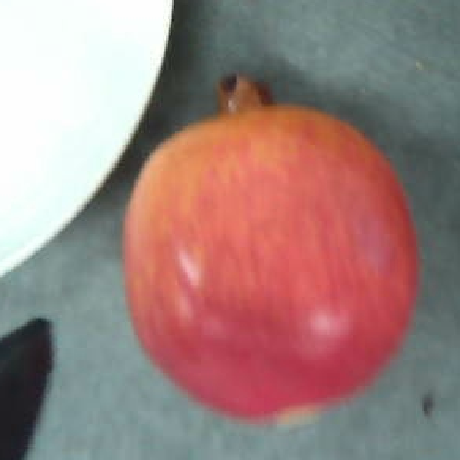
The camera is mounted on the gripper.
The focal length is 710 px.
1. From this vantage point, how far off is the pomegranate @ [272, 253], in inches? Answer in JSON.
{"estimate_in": 6.0}
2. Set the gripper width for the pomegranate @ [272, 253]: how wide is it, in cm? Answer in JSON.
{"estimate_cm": 7.3}
